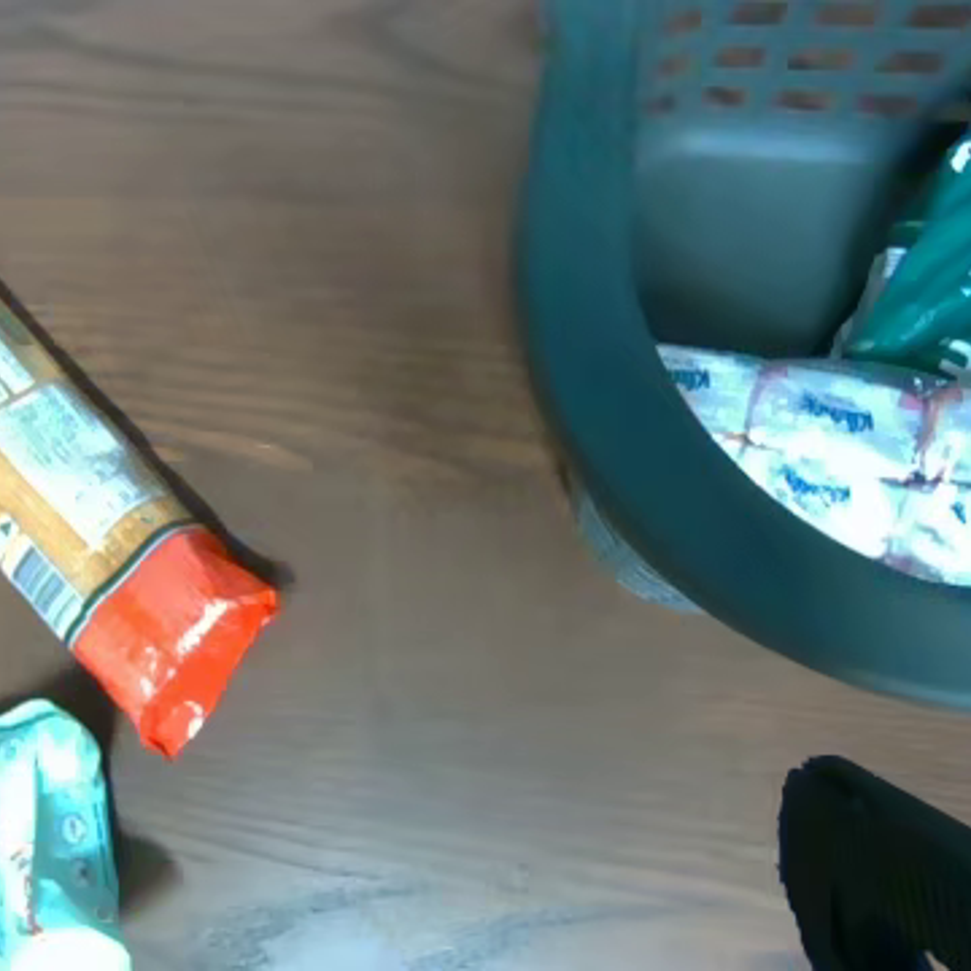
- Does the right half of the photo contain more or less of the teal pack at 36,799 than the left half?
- Less
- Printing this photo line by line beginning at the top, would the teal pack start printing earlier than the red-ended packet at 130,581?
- No
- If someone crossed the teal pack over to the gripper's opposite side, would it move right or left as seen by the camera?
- Right
